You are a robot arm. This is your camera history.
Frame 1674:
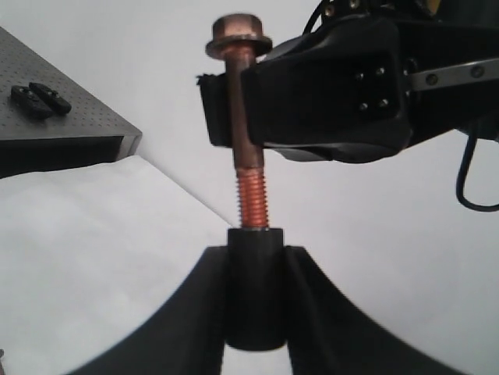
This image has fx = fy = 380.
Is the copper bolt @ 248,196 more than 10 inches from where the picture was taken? no
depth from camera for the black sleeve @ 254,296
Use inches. 4.1 inches
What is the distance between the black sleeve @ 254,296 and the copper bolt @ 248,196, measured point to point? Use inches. 1.2 inches
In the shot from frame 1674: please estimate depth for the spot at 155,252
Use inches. 25.9 inches
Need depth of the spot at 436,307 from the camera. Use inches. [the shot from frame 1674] 28.4 inches
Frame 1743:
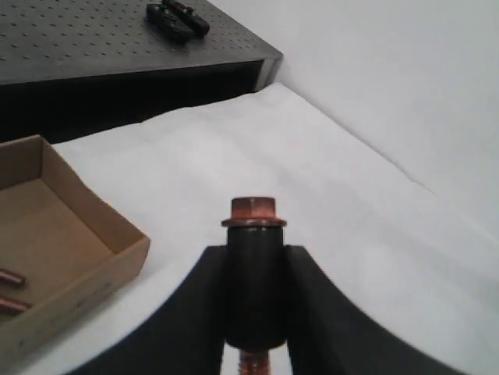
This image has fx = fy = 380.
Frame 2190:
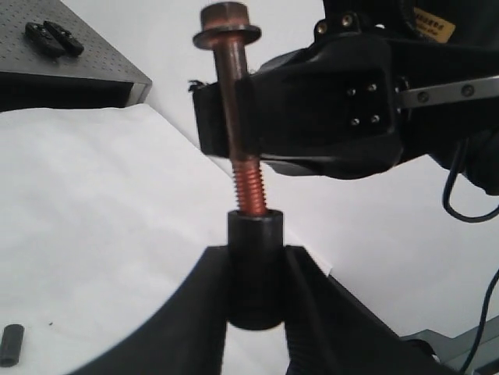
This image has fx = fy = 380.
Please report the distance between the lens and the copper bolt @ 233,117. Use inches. 4.4 inches
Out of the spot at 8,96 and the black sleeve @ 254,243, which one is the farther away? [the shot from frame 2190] the spot at 8,96
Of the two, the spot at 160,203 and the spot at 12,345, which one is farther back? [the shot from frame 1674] the spot at 160,203
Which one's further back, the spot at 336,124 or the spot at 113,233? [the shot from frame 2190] the spot at 113,233
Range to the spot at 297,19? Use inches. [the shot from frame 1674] 28.8 inches
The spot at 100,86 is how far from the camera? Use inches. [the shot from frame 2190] 32.2 inches
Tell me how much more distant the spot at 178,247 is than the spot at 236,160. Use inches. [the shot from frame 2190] 19.2 inches
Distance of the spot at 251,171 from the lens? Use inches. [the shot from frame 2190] 4.5 inches
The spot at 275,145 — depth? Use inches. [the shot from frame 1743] 24.4 inches
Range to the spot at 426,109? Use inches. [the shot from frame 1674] 5.5 inches
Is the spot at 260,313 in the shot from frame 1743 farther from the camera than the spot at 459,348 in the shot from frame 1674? no
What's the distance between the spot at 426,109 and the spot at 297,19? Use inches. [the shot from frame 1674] 25.6 inches
